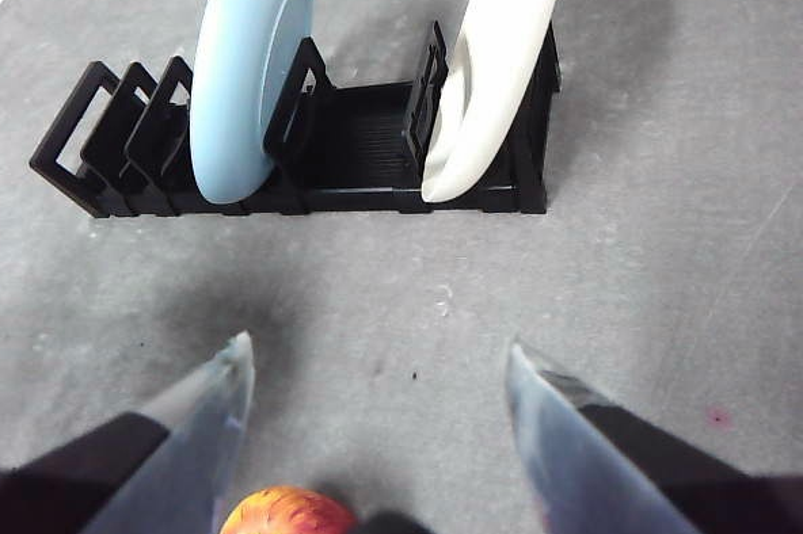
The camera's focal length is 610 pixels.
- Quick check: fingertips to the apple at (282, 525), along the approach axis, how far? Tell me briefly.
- About 10.1cm.
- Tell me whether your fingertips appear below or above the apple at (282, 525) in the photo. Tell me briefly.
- In the photo, the fingertips are above the apple at (282, 525).
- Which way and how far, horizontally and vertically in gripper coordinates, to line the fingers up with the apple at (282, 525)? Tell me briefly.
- Move 4.4cm to the left and 15.4cm down.
